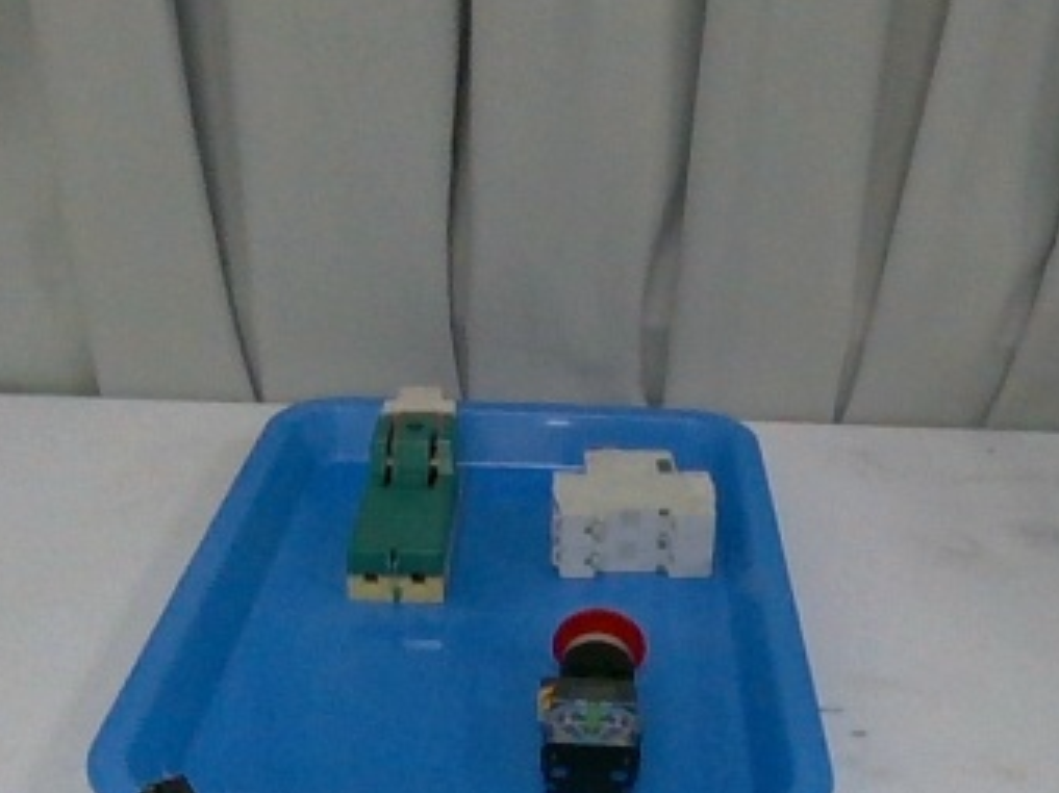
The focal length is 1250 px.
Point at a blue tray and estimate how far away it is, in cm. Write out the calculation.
Location: (317, 716)
Endpoints: (166, 610), (800, 637)
Apparent size = √((800 − 166)² + (637 − 610)²) = 635 px
Actual size ≈ 26.2 cm
Distance from the camera = focal length × actual size ÷ apparent size = 1250 × 26.2 ÷ 635 = 51.6 cm
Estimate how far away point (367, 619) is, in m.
0.566
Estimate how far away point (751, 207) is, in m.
0.663
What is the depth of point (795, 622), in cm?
52.6
